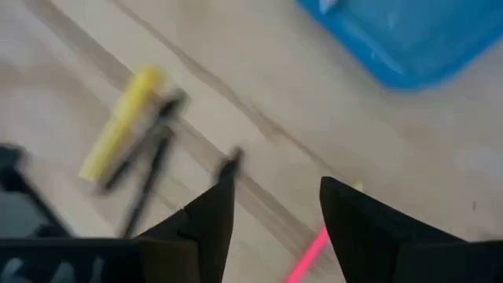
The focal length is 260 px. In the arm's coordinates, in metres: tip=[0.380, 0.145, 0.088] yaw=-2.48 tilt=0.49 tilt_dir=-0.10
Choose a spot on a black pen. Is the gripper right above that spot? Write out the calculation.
Black pen: at (229, 164)
Where the gripper would land: (310, 164)
Gap right in the picture ≈ -0.068 m
Gap up in the picture ≈ -0.003 m
Picture right, in the arm's axes = (cos(yaw), sin(yaw)) = (cos(-2.48), sin(-2.48)) = (-0.789, -0.614)
Picture up, in the arm's axes = (-sin(yaw), cos(yaw)) = (0.614, -0.789)
Move = gap right · picture right + gap up · picture up = -0.068 · (-0.789, -0.614) + (-0.003) · (0.614, -0.789) = (0.052, 0.044) m
New position = tip + move = (0.380, 0.145) + (0.052, 0.044) = (0.432, 0.189) m
Distance to move = √(0.052² + 0.044²) = 0.068 m
Lined up (within 0.02 m)? 0.068 ≥ 0.02, so no
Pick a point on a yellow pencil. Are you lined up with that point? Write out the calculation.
Yellow pencil: at (122, 122)
Where the gripper would land: (310, 164)
Gap right in the picture ≈ -0.178 m
Gap up in the picture ≈ 0.035 m
Picture right, in the arm's axes = (cos(yaw), sin(yaw)) = (cos(-2.48), sin(-2.48)) = (-0.789, -0.614)
Picture up, in the arm's axes = (-sin(yaw), cos(yaw)) = (0.614, -0.789)
Move = gap right · picture right + gap up · picture up = -0.178 · (-0.789, -0.614) + 0.035 · (0.614, -0.789) = (0.162, 0.082) m
New position = tip + move = (0.380, 0.145) + (0.162, 0.082) = (0.542, 0.227) m
Distance to move = √(0.162² + 0.082²) = 0.182 m
Lined up (within 0.02 m)? 0.182 ≥ 0.02, so no
